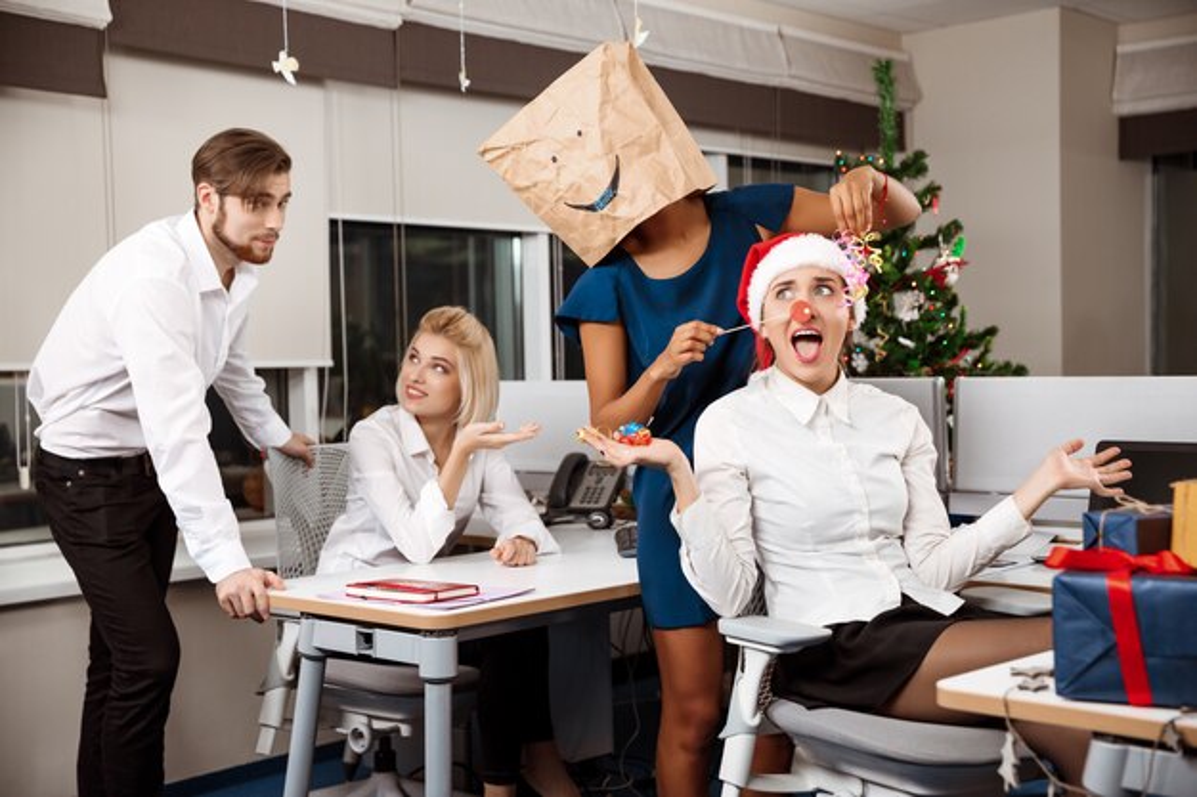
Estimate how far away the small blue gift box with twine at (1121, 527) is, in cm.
177.3
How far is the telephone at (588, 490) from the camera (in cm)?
389.6
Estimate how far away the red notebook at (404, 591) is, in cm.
268.6
